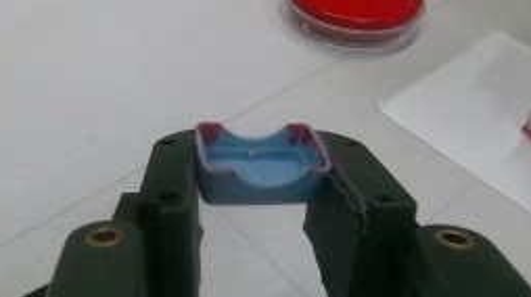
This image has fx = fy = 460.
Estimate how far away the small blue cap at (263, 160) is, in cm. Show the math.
Physical size ≈ 1.3 cm
Opposite edges: (263, 136), (263, 203)
Size in the image = 203 - 136 = 67 px
Distance = focal length × physical size / size in the image = 460 × 1.3 / 67 = 8.9 cm
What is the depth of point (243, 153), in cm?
8.4
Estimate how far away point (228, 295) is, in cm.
15.8
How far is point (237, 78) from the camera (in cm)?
22.7
